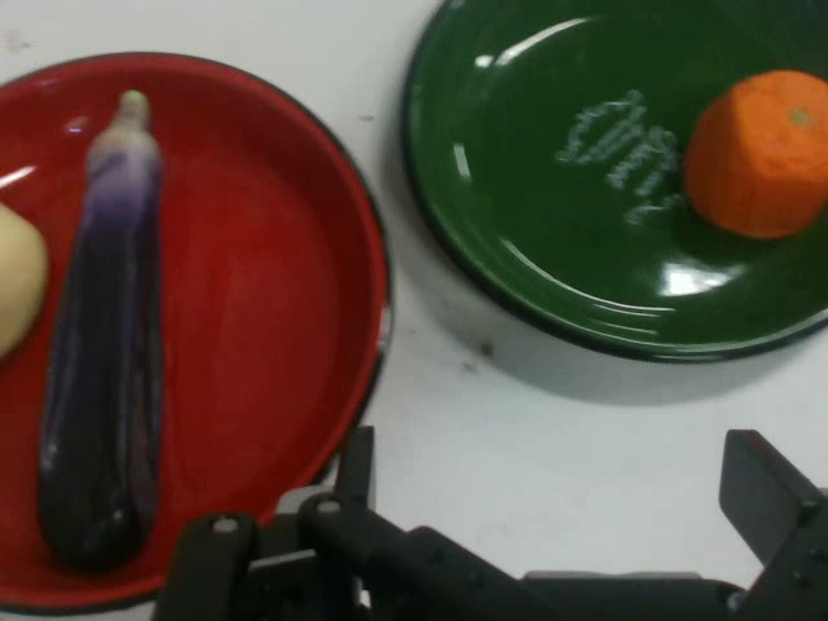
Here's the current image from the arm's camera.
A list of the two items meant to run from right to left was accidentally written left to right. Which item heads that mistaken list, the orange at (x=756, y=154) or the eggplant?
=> the eggplant
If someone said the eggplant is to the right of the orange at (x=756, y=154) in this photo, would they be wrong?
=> yes
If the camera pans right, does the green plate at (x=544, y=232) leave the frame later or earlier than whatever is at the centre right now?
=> later
